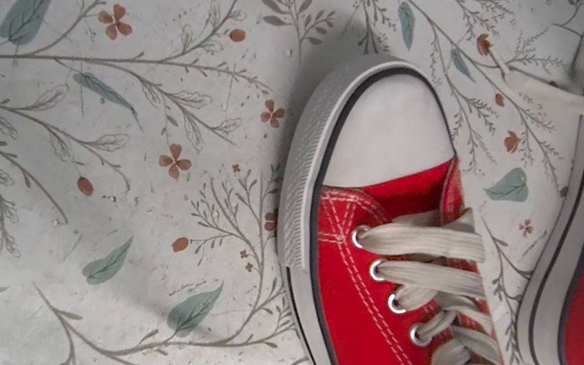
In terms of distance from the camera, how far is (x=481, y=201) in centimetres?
30.1

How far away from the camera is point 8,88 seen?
180mm

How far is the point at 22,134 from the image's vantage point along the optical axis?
7.16 inches

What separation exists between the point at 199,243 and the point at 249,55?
8.8 centimetres

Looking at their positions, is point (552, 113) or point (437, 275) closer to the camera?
point (437, 275)

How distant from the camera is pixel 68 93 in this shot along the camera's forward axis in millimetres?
192

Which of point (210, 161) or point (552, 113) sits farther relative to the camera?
point (552, 113)

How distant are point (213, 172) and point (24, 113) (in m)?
0.086

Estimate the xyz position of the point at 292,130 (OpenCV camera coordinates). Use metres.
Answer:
(-0.003, -0.024, 0.243)

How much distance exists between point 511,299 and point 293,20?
0.201 metres

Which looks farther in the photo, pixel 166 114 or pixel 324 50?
pixel 324 50

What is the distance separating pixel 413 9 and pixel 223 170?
138 mm

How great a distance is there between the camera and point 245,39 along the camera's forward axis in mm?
234

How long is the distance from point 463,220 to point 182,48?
142 mm

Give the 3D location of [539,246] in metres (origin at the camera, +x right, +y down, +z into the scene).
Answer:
(0.146, 0.039, 0.323)

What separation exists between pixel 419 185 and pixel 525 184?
0.126 meters

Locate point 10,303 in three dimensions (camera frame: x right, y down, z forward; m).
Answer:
(-0.117, 0.047, 0.175)

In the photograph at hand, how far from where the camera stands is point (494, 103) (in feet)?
1.014

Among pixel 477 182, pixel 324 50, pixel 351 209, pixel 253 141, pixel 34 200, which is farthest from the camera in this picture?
pixel 477 182

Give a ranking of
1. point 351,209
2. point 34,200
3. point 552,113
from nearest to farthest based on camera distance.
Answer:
point 34,200, point 351,209, point 552,113

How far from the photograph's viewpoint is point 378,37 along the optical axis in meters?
0.271

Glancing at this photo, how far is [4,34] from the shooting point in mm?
181

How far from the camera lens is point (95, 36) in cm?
19.9
